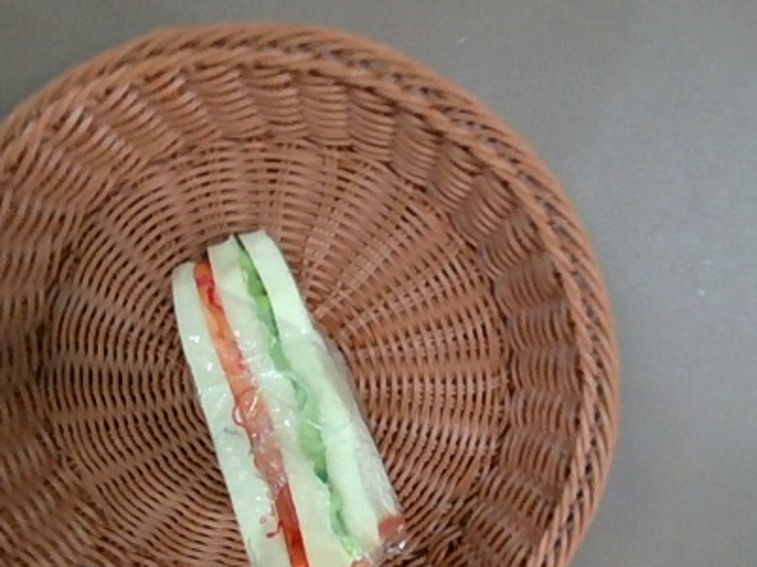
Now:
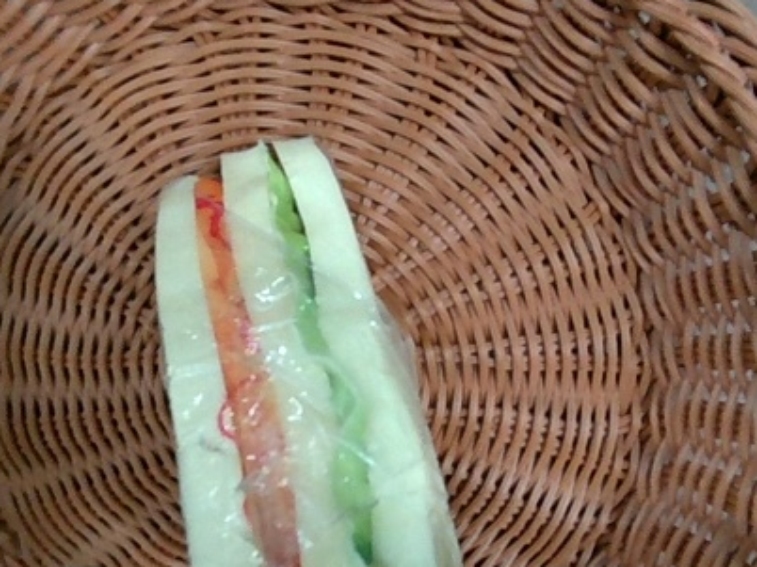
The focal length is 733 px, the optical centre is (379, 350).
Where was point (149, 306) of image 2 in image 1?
[173, 347]
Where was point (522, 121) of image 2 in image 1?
[399, 194]
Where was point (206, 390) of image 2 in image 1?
[222, 400]
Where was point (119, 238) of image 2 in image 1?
[147, 305]
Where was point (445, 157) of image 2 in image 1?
[351, 225]
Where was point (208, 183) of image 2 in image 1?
[201, 267]
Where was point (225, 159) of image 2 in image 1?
[209, 250]
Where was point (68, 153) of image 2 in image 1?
[104, 254]
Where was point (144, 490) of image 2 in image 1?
[186, 468]
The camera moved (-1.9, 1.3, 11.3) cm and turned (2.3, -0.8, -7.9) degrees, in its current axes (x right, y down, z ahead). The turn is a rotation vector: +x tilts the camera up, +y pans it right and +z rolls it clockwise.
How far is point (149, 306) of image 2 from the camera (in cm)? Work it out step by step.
Same point in image 1: (173, 347)
Lens distortion: small
Corrected for the turn = (173, 347) rotated by (-2.3, 0.8, 7.9) degrees = (184, 349)
Shift in y = 349 - 306 = 43 px
Pixels from centre = 349 - 350 = -1 px
Depth = (focal length * move down - pixels from centre * move ahead) / shift = (733 * 1.3 - (-1) * 11.3) / 43 = (952.9 - (-11.3)) / 43 = 964.2 / 43 = 22.4 cm
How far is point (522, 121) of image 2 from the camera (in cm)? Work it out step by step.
Same point in image 1: (399, 194)
Lens distortion: small
Corrected for the turn = (399, 194) rotated by (-2.3, 0.8, 7.9) degrees = (428, 229)
Shift in y = 229 - 121 = 108 px
Pixels from centre = 229 - 350 = -121 px
Depth = (focal length * move down - pixels from centre * move ahead) / shift = (733 * 1.3 - (-121) * 11.3) / 108 = (952.9 - (-1367.3)) / 108 = 2320.2 / 108 = 21.5 cm
